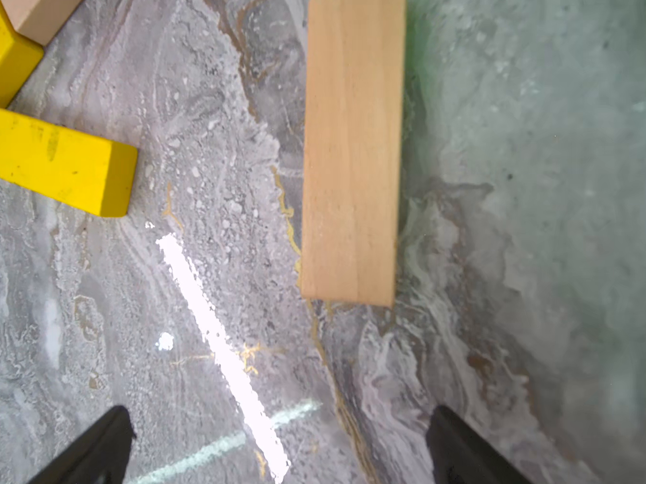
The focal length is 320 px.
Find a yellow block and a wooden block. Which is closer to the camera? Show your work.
Yellow block: pixel (78, 167), depth ≈ 13.6 cm
Wooden block: pixel (357, 19), depth ≈ 9.7 cm
Depths: 9.7 < 13.6
Closer to the camera: wooden block
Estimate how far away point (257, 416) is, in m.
0.129
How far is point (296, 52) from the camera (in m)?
0.118
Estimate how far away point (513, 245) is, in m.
0.098
